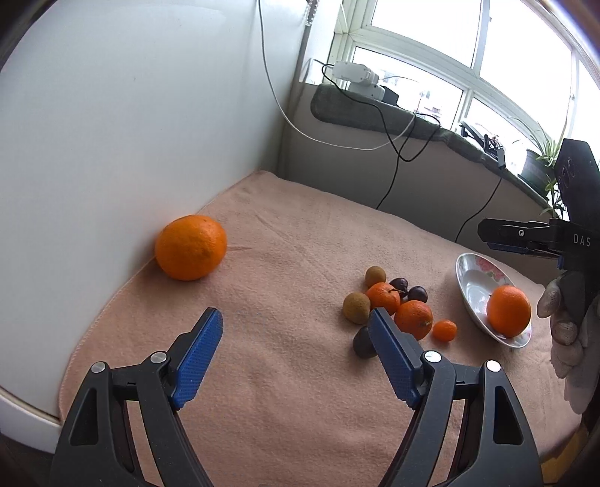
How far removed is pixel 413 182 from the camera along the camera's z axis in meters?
0.464

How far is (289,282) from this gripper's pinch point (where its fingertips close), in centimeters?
10.0

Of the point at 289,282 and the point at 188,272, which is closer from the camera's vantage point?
the point at 188,272

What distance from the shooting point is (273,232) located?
0.945 feet

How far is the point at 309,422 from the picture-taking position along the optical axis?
4.99 inches

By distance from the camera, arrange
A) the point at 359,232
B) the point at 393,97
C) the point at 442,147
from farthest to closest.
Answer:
the point at 393,97 → the point at 442,147 → the point at 359,232

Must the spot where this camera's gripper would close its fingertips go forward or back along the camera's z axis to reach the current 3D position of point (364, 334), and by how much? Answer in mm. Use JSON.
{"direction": "forward", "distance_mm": 43}

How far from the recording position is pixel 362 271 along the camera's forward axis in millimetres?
268

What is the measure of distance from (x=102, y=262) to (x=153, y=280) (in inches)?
2.26

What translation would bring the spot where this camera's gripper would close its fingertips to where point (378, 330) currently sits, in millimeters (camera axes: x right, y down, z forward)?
(39, 3, -34)

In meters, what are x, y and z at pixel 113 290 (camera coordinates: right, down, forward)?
(-0.162, 0.038, 0.155)

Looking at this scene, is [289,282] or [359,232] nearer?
[289,282]

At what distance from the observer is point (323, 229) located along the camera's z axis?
0.315m

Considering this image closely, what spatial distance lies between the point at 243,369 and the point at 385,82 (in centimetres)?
137.4

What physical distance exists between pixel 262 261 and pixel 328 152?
36.0 cm

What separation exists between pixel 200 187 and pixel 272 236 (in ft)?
0.359

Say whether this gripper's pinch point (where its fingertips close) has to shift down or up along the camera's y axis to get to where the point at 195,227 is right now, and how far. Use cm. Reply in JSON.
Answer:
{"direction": "up", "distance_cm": 5.3}

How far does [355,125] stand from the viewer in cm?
43.9

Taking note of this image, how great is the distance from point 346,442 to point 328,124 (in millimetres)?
538

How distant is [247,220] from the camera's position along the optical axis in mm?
296

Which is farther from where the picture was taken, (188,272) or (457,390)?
(188,272)

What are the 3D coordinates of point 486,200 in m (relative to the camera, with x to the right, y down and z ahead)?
(0.483, -0.122, 0.420)

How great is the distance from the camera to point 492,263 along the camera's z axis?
288 mm

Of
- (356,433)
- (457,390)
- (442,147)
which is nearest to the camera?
(457,390)

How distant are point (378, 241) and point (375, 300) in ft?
0.434

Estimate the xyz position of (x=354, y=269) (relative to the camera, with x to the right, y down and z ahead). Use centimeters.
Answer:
(7.0, 2.5, 26.7)

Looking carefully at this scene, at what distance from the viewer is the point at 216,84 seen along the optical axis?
0.644 ft
